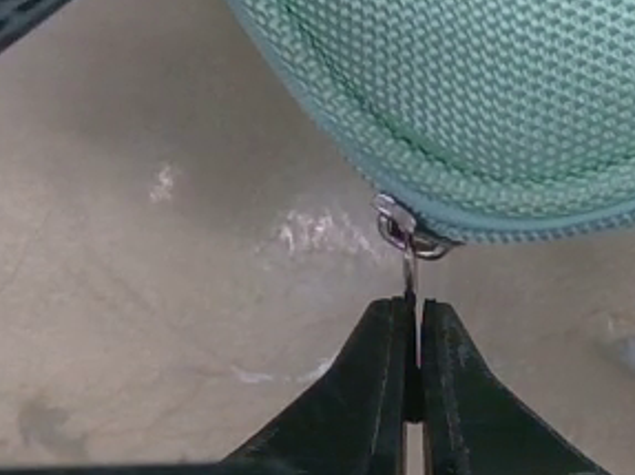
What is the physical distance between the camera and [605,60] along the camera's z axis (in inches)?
3.94

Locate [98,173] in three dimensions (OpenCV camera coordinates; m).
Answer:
(-0.055, -0.016, 0.229)

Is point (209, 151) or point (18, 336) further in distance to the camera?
point (18, 336)

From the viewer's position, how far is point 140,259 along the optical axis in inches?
9.01

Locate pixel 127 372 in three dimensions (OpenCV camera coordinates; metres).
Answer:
(-0.049, 0.035, 0.235)

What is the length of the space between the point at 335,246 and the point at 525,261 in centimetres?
4.6

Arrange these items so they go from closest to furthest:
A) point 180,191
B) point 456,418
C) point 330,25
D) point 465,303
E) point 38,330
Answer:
point 456,418 → point 330,25 → point 465,303 → point 180,191 → point 38,330

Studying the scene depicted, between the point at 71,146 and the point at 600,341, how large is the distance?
0.459 ft

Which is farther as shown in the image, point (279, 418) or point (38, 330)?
point (38, 330)

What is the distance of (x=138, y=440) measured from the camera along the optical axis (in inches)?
9.36

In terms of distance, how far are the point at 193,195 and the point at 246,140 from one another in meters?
0.020

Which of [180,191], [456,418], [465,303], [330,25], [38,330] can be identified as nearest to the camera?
[456,418]

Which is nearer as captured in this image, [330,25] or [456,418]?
[456,418]

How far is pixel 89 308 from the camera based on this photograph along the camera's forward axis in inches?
9.30

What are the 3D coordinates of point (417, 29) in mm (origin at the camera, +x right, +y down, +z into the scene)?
(13, -26, 109)

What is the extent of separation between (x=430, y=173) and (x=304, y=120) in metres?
0.097

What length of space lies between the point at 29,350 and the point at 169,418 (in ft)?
0.142

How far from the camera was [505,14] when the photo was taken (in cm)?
10.3

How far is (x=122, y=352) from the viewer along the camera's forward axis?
0.235 meters

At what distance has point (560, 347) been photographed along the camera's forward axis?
196 millimetres

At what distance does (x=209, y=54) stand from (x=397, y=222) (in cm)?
10.7

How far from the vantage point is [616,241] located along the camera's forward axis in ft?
0.616

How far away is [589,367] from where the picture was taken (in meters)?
0.194
